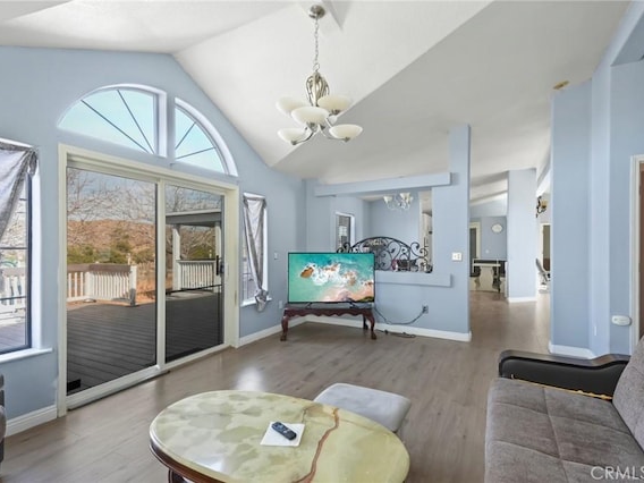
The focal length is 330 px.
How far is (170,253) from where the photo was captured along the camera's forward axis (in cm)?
374

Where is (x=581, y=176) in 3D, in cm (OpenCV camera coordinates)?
(317, -80, 406)

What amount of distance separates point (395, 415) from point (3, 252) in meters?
2.98

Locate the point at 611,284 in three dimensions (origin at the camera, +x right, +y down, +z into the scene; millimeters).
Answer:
(2828, 416, 3245)

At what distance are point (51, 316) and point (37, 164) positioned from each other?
3.94 ft

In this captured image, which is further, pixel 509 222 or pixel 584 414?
pixel 509 222

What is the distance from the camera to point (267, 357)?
4.08 meters

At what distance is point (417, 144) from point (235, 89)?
9.95ft

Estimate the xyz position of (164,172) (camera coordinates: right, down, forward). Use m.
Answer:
(-1.69, -0.74, 3.54)

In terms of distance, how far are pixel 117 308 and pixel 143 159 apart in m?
1.69

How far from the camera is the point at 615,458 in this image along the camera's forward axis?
4.53 ft

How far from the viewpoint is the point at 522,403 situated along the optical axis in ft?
6.08

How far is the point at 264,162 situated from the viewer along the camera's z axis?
5092mm

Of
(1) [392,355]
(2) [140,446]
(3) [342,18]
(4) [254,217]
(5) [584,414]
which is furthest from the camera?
(4) [254,217]

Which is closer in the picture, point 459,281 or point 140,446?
point 140,446

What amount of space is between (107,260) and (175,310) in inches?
41.8

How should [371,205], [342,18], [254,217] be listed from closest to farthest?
[342,18]
[254,217]
[371,205]

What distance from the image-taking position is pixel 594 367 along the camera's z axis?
2.13 metres

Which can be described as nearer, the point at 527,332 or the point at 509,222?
the point at 527,332

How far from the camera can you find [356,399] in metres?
2.06

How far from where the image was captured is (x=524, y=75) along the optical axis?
12.2ft

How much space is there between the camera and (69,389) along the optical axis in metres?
2.90

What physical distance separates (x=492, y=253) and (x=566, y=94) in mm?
7158
